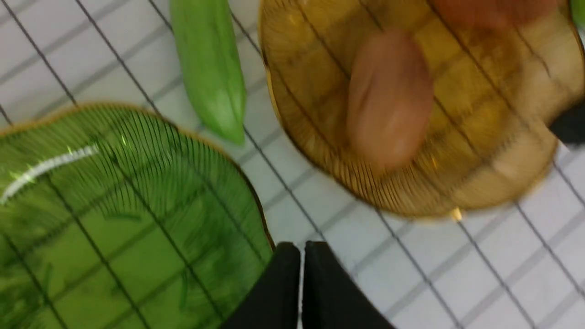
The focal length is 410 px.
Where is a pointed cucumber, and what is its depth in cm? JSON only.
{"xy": [199, 16], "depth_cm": 29.8}
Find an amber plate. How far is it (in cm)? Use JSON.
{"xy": [508, 74], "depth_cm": 35.4}
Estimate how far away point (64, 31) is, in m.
0.334
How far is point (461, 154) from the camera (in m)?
0.342
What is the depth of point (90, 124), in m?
0.294
